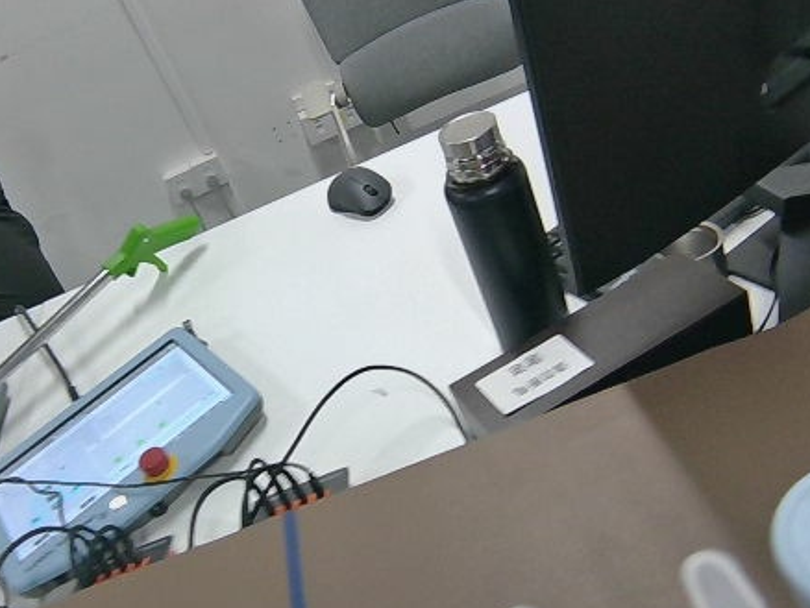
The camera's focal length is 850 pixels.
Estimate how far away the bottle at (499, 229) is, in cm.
68.9
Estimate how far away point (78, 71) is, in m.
2.278
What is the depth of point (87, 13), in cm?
220.0
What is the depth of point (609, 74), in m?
0.521
